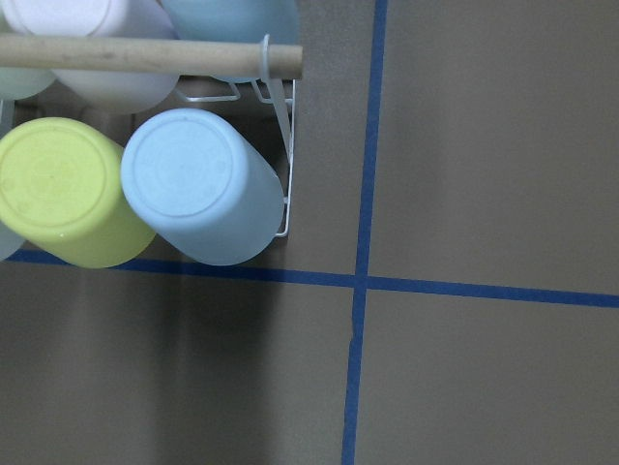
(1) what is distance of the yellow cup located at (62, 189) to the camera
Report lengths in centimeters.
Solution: Close to 19.9cm.
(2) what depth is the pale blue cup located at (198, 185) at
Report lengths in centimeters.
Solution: The depth is 19.7cm.
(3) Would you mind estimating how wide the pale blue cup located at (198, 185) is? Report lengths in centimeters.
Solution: 5.9cm or so.
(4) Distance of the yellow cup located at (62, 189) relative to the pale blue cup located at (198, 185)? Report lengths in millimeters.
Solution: Roughly 61mm in a straight line.
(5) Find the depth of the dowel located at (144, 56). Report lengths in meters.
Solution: 0.185m, roughly.
